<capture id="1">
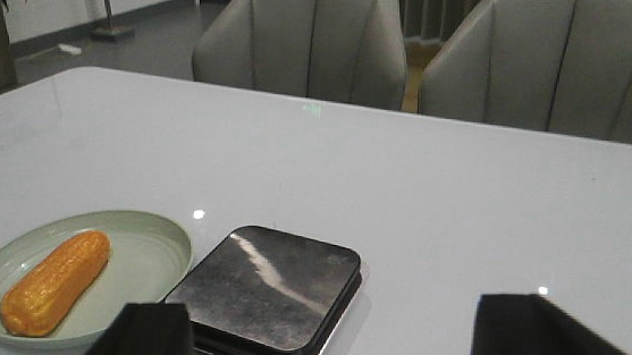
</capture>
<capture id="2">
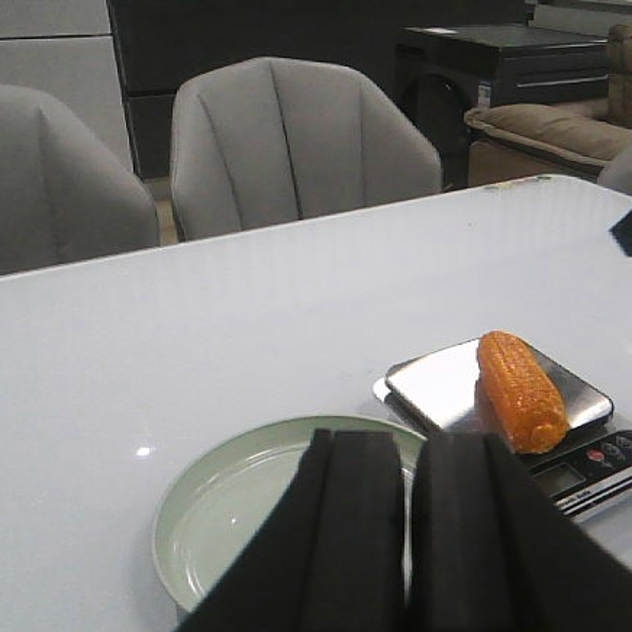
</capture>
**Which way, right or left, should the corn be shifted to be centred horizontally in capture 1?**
right

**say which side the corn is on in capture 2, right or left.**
right

